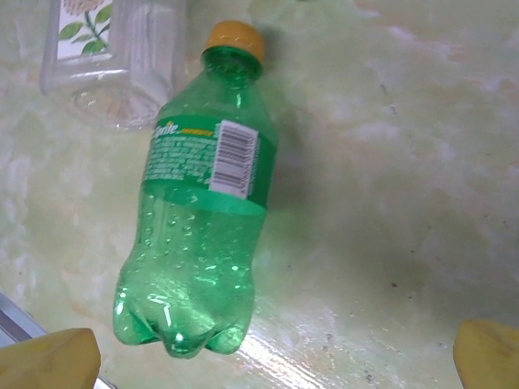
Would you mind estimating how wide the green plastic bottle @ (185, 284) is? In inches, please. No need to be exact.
roughly 2 inches
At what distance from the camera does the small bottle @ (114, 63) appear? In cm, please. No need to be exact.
The camera is 16 centimetres from the small bottle @ (114, 63).
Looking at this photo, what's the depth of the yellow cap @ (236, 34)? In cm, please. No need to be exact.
About 18 centimetres from the camera.
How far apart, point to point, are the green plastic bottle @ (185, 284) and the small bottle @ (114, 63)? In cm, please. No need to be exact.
10 centimetres
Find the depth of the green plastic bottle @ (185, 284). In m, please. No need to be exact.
That's 0.15 metres.
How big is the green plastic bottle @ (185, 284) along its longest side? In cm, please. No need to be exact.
It's about 16 centimetres long.
